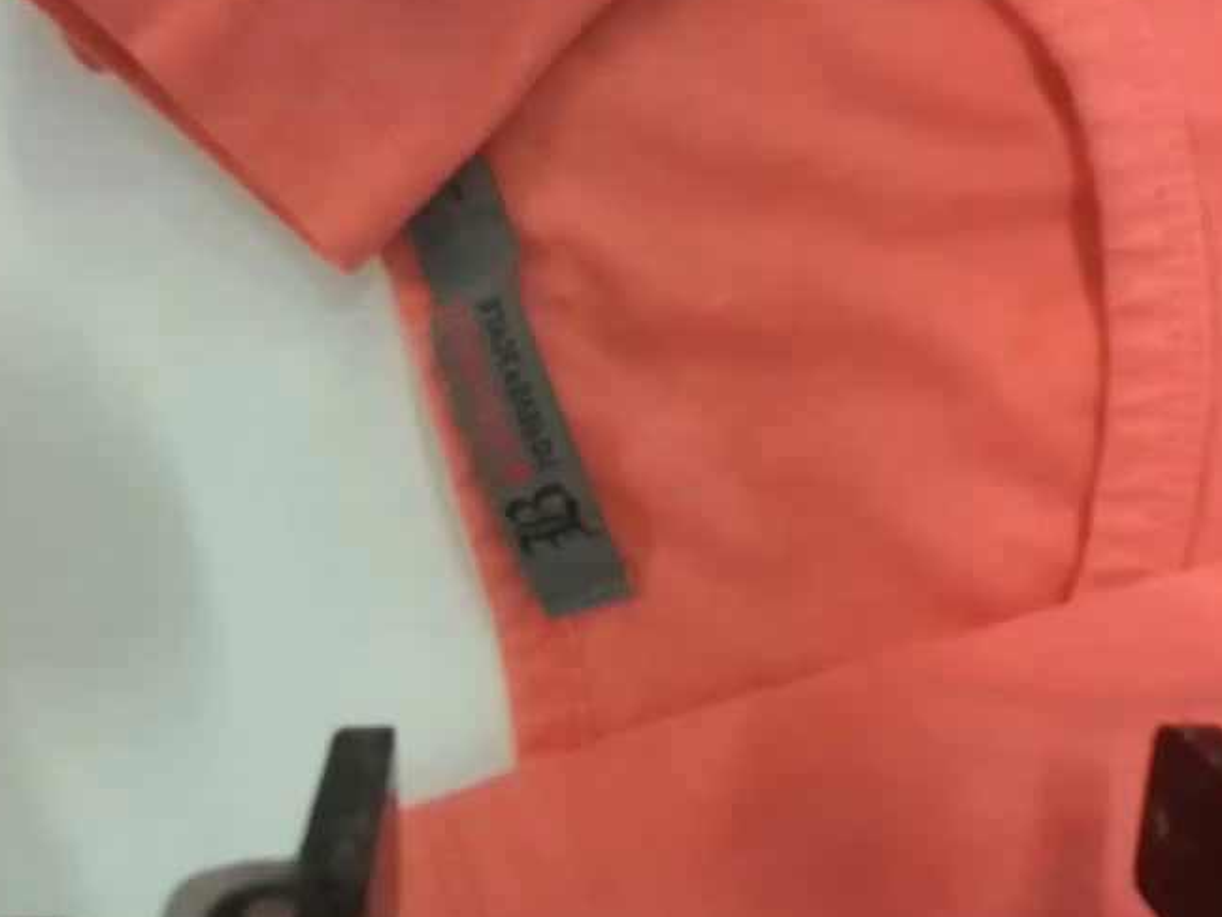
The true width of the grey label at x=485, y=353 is 1.4 centimetres.
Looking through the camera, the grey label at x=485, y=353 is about 17.7 centimetres away.
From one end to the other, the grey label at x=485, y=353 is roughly 5.9 centimetres.
